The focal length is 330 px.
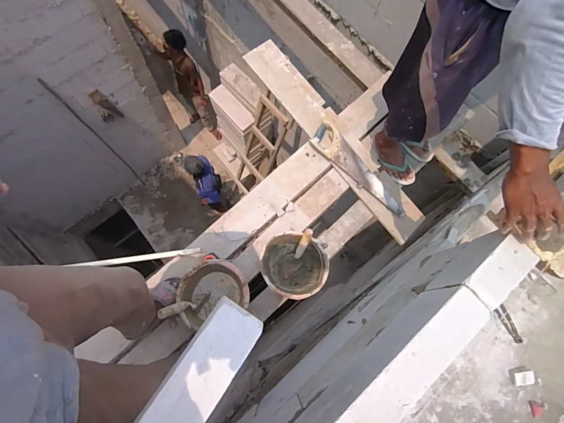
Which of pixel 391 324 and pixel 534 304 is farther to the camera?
pixel 534 304

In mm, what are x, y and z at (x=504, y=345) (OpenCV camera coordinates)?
(937, 565, 1402)

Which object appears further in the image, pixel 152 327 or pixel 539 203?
pixel 152 327

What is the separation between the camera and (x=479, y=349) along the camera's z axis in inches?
55.08

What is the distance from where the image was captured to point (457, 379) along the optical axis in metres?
1.36

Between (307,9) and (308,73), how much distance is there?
0.66 metres

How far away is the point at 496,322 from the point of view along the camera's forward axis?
1.42 m

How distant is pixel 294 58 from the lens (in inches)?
103.52

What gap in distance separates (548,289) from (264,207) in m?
1.32

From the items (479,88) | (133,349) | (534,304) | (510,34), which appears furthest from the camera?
(479,88)

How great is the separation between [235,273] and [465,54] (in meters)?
0.97

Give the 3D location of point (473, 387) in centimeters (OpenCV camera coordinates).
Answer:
(77.7, 71.4, 135.2)

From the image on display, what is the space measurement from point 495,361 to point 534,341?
0.19m

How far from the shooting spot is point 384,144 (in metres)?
1.50

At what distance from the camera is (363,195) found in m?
1.47

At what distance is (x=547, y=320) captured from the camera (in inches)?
56.89

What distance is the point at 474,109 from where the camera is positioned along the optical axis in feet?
5.51

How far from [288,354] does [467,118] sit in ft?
4.80

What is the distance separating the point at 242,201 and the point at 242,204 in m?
0.01

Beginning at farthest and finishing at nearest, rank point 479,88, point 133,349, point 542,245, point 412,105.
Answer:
point 479,88
point 133,349
point 412,105
point 542,245

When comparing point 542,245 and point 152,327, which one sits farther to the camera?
point 152,327

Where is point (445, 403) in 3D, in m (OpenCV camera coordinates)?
(0.649, 0.764, 1.325)

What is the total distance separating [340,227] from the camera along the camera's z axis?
4.862ft
